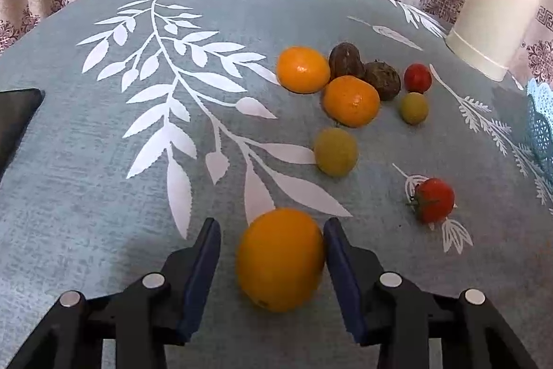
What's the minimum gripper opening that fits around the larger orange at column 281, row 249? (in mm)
about 33 mm
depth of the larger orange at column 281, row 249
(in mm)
about 101 mm
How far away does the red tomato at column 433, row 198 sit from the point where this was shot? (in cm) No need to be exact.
about 15 cm
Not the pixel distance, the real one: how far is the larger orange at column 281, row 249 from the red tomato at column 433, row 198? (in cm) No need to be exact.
about 10 cm
